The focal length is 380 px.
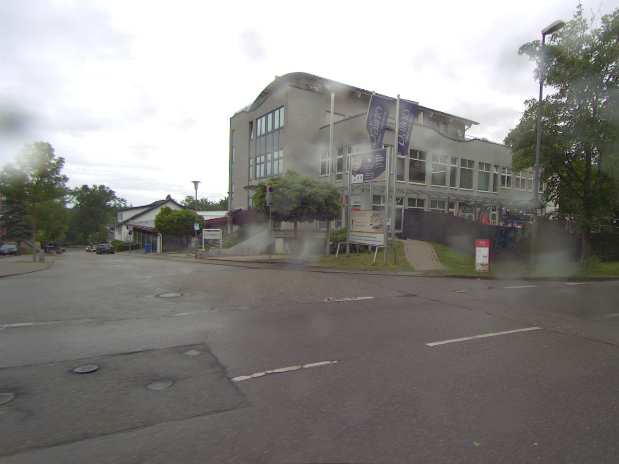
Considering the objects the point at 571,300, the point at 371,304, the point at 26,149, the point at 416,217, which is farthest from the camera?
the point at 26,149

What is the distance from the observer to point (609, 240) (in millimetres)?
23992

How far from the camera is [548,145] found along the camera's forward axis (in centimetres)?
1461

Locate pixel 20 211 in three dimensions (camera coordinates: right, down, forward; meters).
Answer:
(-43.60, -2.91, 60.79)

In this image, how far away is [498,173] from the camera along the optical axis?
1373 inches

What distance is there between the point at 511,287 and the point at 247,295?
713 centimetres

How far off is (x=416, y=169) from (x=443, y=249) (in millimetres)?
11283

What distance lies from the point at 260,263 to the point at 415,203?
55.8 feet

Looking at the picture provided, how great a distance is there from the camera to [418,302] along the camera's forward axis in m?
7.92

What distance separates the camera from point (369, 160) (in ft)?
56.9

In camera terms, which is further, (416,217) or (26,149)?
(26,149)

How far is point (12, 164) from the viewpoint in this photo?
84.9ft

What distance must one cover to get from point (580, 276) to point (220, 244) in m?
21.6

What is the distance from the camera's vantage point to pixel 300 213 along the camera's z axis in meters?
17.7

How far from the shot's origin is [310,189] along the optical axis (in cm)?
1768

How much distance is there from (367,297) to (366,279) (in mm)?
2741

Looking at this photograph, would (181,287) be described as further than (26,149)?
No

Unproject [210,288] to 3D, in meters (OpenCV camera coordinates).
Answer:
(-2.32, 1.29, 9.18)

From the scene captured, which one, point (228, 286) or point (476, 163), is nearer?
point (228, 286)

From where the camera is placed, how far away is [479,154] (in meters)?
33.2

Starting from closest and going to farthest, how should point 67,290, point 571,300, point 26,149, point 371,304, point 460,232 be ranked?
point 371,304 → point 571,300 → point 67,290 → point 460,232 → point 26,149

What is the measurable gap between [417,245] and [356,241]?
339 centimetres

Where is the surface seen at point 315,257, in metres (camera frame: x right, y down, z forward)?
(0.30, 1.16, 17.80)
